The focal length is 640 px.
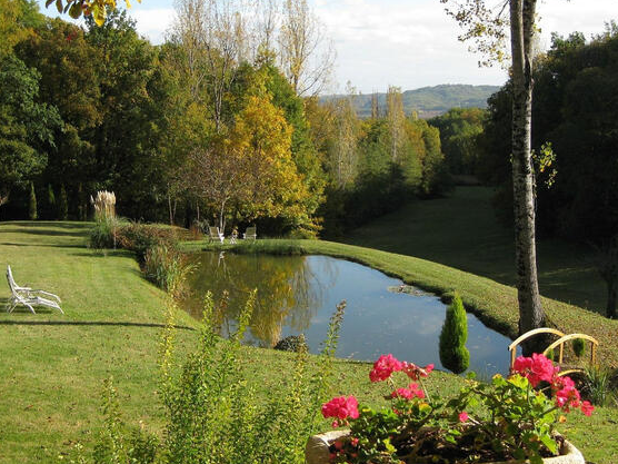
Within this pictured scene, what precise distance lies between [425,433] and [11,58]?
32.6 metres

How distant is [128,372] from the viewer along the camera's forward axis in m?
8.17

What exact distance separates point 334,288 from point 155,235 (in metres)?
6.10

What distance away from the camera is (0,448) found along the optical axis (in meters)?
5.49

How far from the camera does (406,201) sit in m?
46.5

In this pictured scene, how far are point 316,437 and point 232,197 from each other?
80.2ft

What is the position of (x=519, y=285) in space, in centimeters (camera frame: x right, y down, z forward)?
(296, 75, 890)

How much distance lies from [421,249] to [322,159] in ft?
34.4

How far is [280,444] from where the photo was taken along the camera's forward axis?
356 cm

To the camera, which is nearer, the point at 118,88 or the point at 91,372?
the point at 91,372

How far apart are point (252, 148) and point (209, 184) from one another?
10.7ft

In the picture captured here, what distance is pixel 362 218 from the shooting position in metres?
42.6

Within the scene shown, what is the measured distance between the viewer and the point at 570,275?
24465 mm

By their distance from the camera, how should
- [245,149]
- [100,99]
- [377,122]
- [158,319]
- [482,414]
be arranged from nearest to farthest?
[482,414] < [158,319] < [245,149] < [100,99] < [377,122]

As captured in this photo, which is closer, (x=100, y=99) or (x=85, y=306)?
(x=85, y=306)

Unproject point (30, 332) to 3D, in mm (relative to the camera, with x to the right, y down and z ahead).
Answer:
(-4242, 1521, 9784)

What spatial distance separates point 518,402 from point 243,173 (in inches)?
948

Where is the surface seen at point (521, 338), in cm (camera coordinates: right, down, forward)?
(260, 130, 775)

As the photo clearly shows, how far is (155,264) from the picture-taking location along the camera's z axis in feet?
55.1

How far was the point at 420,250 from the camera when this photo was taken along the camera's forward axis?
3311 cm

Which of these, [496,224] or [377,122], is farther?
[377,122]

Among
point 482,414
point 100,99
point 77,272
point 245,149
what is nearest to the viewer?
point 482,414

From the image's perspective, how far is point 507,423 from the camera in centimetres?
253
